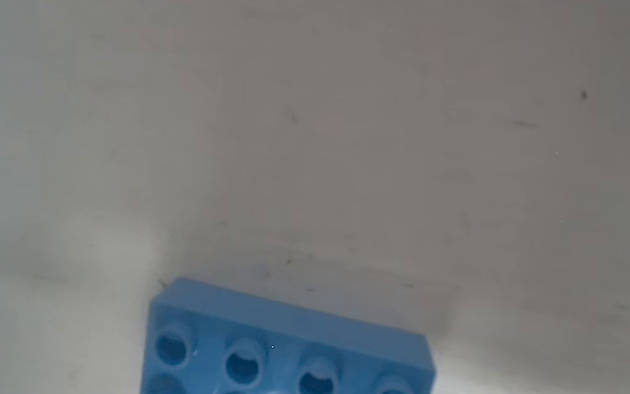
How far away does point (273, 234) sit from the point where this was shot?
0.128 m
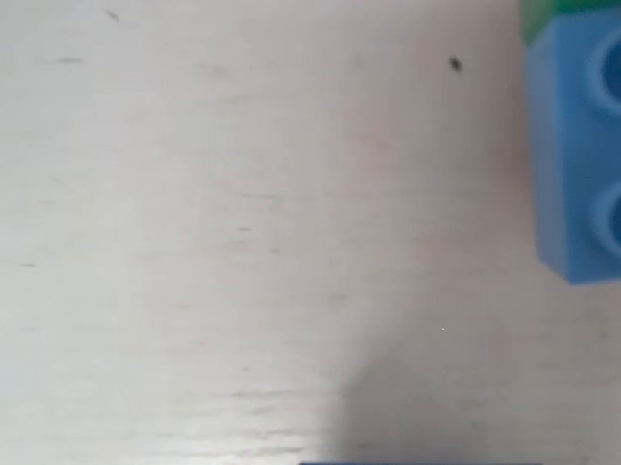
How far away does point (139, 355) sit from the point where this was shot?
0.116 m
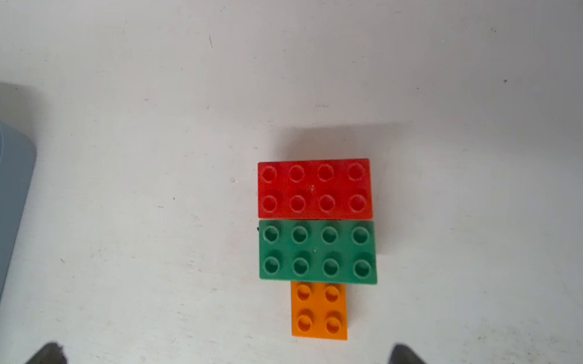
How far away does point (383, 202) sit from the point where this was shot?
0.265 m
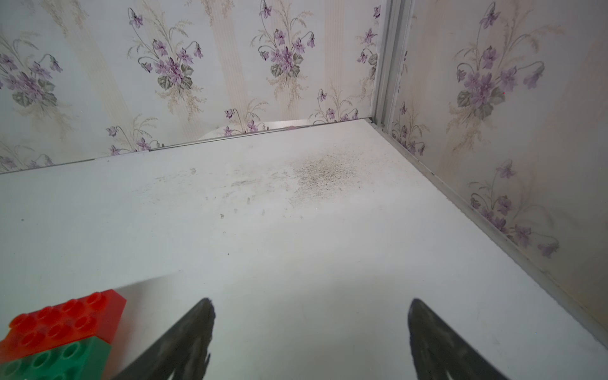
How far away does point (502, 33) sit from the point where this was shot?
0.267 m
